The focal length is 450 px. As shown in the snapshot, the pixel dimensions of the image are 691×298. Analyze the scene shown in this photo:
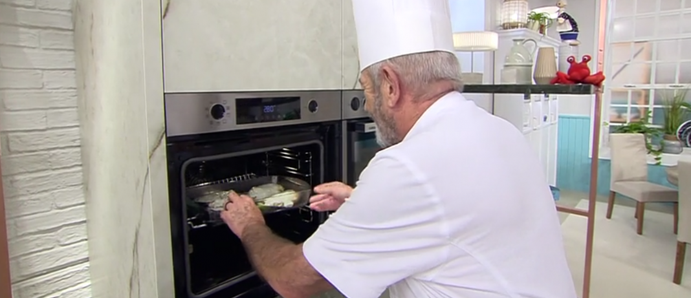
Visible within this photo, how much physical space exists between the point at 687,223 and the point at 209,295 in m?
3.20

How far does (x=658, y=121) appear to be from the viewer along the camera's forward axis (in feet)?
15.9

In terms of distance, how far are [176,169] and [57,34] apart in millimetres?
713

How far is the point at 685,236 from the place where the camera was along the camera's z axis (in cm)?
300

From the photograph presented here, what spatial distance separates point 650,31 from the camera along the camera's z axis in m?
4.82

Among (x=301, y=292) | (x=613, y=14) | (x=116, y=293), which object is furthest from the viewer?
(x=613, y=14)

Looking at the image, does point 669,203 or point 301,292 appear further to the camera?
point 669,203

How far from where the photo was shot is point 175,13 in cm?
99

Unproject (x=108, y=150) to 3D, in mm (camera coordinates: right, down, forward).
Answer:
(-633, 5, 1198)

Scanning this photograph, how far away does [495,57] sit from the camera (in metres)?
3.64

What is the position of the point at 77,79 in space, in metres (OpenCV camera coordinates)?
(-0.83, -0.22, 1.39)

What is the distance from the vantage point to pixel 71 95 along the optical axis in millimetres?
1410

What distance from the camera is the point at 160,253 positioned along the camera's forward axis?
1.02 m

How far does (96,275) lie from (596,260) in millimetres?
3532

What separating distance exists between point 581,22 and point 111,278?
5.56 m

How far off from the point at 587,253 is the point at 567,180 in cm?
366

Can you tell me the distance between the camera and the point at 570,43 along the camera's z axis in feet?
9.21

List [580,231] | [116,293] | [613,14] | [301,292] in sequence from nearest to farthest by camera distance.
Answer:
[301,292]
[116,293]
[580,231]
[613,14]

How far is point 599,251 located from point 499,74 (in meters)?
1.70

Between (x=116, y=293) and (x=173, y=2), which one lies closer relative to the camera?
(x=173, y=2)

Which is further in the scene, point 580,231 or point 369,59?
point 580,231

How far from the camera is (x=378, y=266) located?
838 millimetres

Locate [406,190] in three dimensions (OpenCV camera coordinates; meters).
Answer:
(0.11, 0.08, 0.81)
